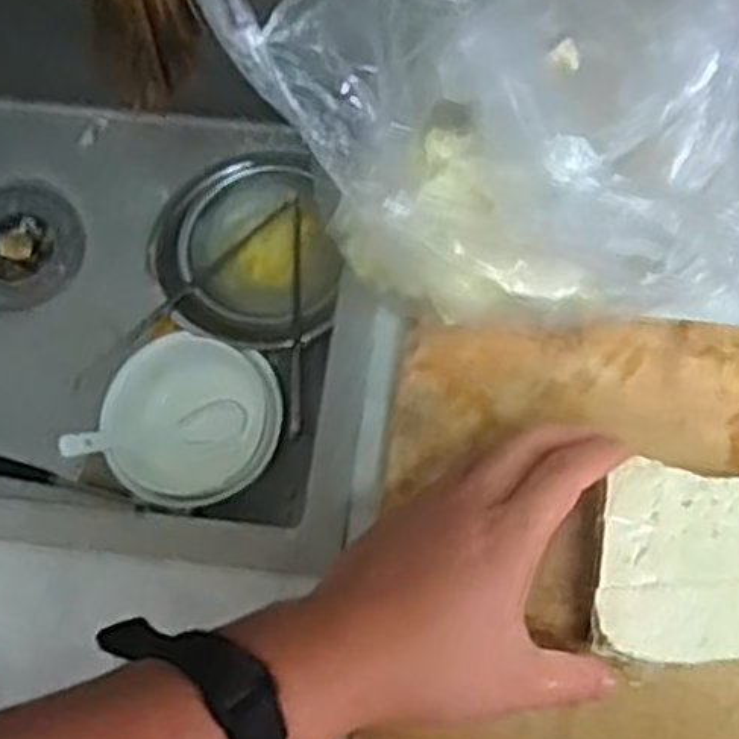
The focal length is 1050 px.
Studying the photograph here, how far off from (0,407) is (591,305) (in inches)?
19.83

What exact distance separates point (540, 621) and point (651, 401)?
0.135 metres

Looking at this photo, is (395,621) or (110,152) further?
(110,152)

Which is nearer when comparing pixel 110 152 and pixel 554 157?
pixel 554 157

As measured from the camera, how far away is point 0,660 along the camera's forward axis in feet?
2.005

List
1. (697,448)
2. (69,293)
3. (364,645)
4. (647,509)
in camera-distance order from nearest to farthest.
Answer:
(364,645) → (647,509) → (697,448) → (69,293)

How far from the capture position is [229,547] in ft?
2.035

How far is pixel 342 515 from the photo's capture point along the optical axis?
604 millimetres

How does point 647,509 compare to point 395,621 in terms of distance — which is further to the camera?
point 647,509

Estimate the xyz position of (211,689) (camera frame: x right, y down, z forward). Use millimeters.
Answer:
(-56, 117, 394)

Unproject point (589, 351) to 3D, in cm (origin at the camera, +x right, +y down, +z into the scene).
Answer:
(12.4, -1.0, 57.8)

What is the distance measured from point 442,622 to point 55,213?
580mm

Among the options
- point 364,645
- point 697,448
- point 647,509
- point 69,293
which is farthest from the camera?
point 69,293

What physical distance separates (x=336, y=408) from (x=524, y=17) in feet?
0.817

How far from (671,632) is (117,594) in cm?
31.4

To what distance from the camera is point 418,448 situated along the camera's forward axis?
58.1 centimetres

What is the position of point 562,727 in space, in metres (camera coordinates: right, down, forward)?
(0.101, 0.186, 0.536)

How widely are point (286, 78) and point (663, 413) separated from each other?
0.277 m

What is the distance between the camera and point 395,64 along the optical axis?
49.1 centimetres

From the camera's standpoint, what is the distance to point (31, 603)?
24.39 inches

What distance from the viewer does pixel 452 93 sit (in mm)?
539

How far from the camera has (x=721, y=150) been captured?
509 millimetres

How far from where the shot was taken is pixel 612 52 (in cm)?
51.6
